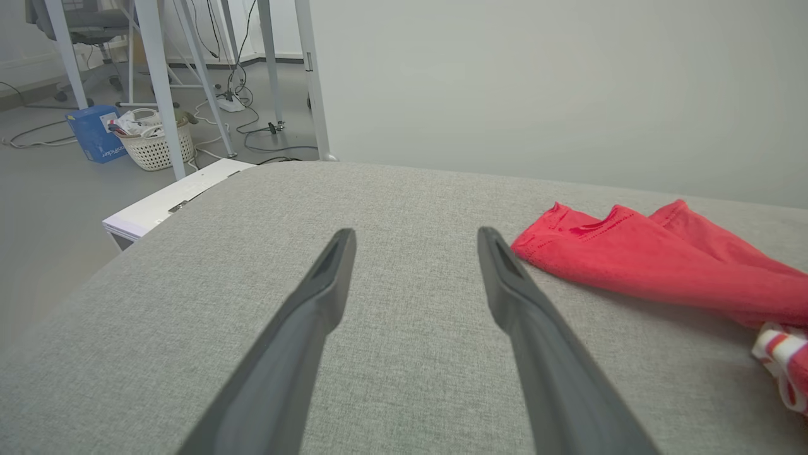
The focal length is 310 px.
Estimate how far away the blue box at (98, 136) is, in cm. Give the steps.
Physical size ≈ 22.1 cm
Opposite edges: (90, 106), (105, 162)
Size in the image = √((105 - 90)² + (162 - 106)²) = 58 px
Depth = focal length · physical size / size in the image = 310 · 22.1 / 58 = 118.1 cm
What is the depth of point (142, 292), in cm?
24.1
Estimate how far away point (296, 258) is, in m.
0.261
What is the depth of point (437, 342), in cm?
19.7
